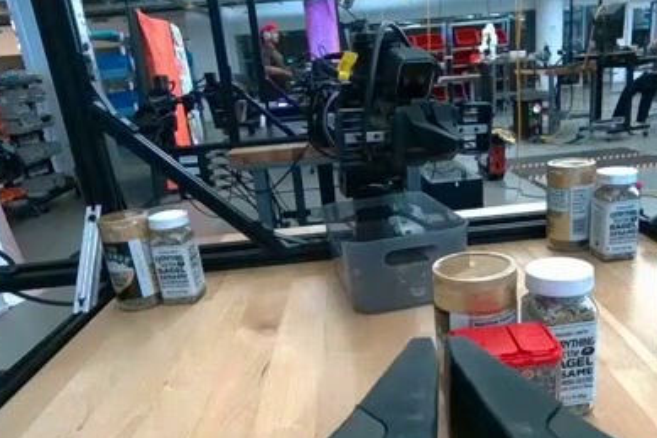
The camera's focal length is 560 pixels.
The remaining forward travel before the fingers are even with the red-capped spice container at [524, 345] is 20.0cm.
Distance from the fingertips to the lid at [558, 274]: 27.8cm.
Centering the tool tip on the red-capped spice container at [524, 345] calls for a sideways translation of 7.4cm to the right.
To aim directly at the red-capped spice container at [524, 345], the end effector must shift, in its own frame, down.
